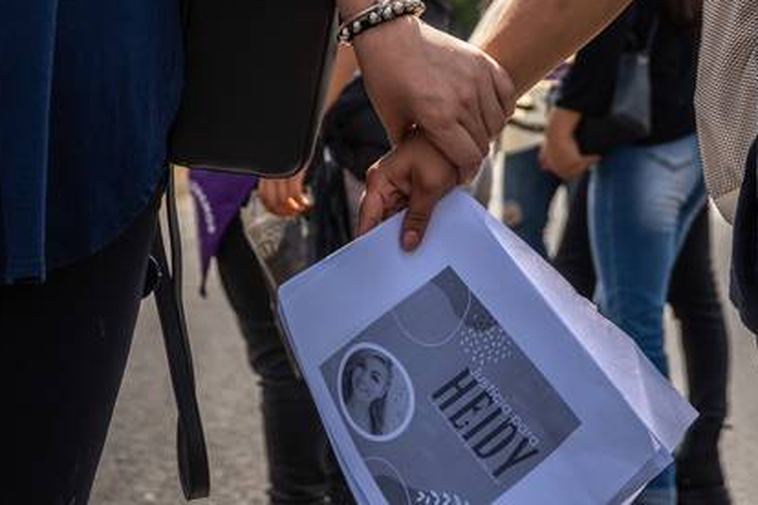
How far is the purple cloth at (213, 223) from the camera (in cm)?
273.4
